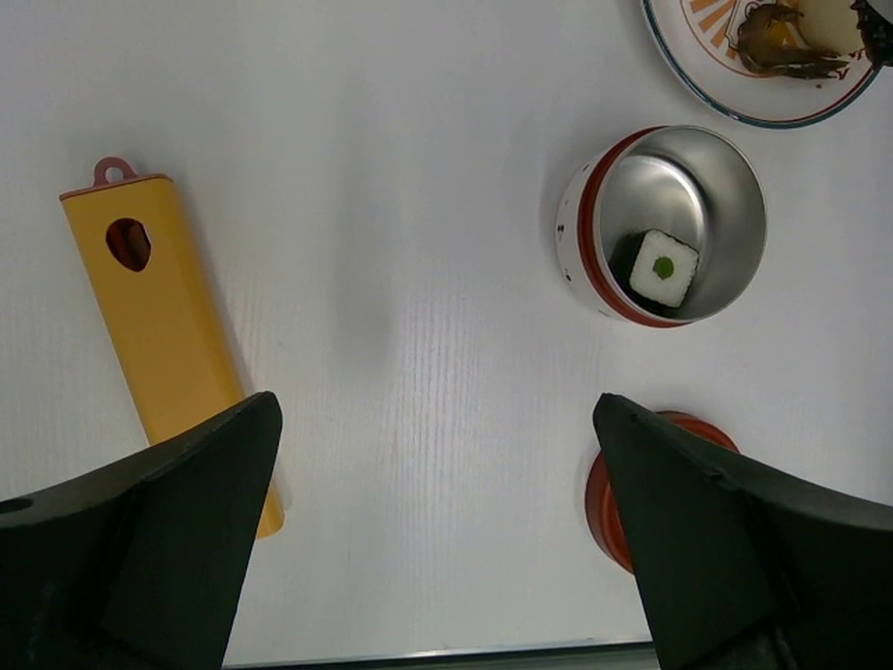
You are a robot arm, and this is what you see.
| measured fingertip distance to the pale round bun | 38.5 cm. |
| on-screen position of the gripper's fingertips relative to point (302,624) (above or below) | Above. |
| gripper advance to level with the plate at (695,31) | 29.5 cm. |
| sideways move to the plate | Right 15.9 cm. |
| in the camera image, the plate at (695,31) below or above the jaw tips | Above. |
